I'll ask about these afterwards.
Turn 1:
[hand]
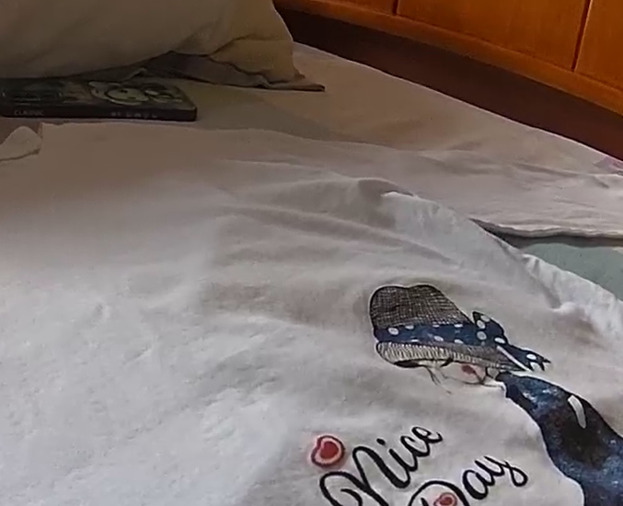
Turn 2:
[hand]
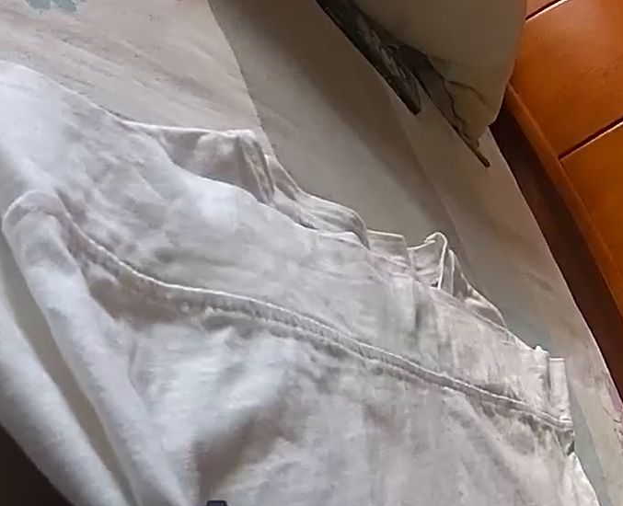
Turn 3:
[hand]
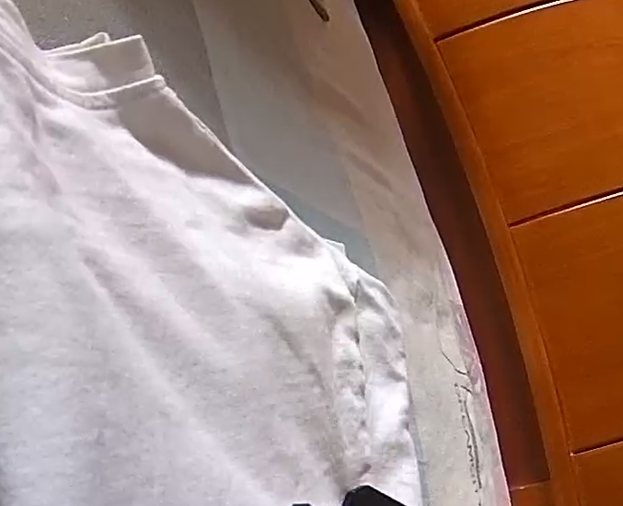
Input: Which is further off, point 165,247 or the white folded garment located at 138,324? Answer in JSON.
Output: {"result": "point 165,247"}
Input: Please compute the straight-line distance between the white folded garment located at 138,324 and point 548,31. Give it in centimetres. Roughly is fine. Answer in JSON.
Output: {"result_cm": 80}
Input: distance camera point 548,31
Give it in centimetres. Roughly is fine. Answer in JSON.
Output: {"result_cm": 81}
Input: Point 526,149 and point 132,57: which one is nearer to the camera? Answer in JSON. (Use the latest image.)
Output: {"result": "point 132,57"}
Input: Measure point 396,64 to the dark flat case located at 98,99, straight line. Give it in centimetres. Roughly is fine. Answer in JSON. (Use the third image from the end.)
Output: {"result_cm": 50}
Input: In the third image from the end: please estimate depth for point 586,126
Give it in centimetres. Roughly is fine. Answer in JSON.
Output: {"result_cm": 77}
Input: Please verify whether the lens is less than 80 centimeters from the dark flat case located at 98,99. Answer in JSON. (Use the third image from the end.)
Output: {"result": true}
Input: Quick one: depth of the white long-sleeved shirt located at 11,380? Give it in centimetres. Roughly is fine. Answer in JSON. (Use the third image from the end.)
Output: {"result_cm": 21}
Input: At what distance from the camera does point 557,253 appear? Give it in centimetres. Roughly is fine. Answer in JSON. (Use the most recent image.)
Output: {"result_cm": 75}
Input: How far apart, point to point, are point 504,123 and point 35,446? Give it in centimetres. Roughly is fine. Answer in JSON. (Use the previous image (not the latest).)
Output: {"result_cm": 109}
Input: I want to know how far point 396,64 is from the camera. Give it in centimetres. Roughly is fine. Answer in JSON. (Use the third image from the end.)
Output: {"result_cm": 91}
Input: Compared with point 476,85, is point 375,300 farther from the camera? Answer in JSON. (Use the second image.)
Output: {"result": false}
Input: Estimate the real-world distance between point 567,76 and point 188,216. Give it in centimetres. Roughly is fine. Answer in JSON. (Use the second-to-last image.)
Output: {"result_cm": 103}
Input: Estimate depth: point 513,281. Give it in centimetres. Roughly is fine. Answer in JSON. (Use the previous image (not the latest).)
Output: {"result_cm": 63}
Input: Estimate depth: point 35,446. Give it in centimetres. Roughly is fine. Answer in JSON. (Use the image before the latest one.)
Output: {"result_cm": 11}
